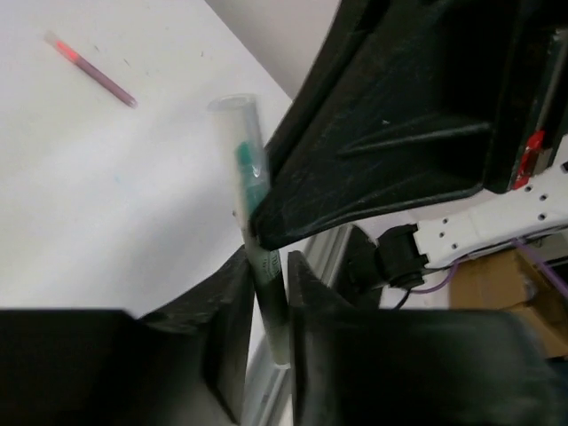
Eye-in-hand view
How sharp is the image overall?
Somewhat blurry and low in detail
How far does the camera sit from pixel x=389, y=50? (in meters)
I'd say 0.091 metres.
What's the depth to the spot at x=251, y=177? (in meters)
I'd estimate 0.098 metres.
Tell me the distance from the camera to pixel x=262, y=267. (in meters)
Its depth is about 0.118 metres.
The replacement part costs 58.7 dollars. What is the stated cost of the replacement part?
58.7 dollars
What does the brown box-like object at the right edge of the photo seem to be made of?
Cardboard
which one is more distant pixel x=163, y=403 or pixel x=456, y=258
It would be pixel x=456, y=258.
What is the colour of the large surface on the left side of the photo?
The large surface is white.
